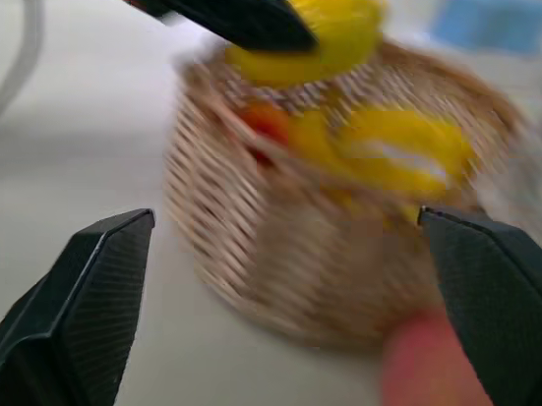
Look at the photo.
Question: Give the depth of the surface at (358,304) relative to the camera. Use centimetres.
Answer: 17.6 cm or so.

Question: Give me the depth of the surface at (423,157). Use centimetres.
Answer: Around 24.4 cm.

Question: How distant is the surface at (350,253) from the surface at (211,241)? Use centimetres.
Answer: Roughly 7.3 cm in a straight line.

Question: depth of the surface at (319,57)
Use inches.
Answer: I'd estimate 6.7 in.

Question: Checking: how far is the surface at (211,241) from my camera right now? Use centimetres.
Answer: That's 19.6 cm.

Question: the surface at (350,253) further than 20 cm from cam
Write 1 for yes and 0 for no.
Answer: 0

